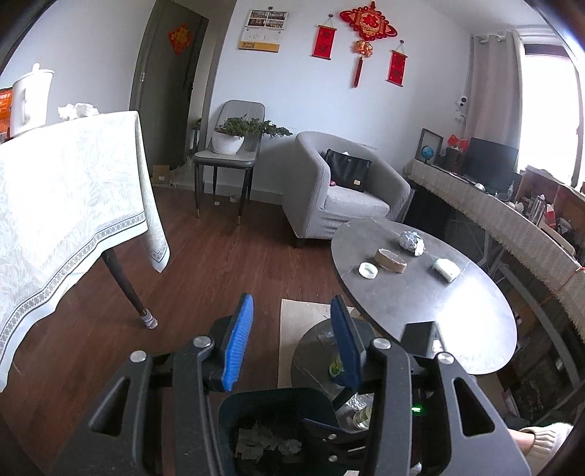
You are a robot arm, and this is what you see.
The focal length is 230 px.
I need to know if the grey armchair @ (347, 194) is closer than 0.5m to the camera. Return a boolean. false
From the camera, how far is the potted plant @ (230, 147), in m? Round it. 1.4
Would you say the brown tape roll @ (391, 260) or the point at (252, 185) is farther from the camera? point at (252, 185)
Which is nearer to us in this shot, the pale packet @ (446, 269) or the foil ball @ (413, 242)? pale packet
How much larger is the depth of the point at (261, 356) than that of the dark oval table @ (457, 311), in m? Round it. 0.4
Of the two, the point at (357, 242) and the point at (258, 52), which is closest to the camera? point at (357, 242)
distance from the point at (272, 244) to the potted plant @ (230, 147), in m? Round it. 0.7
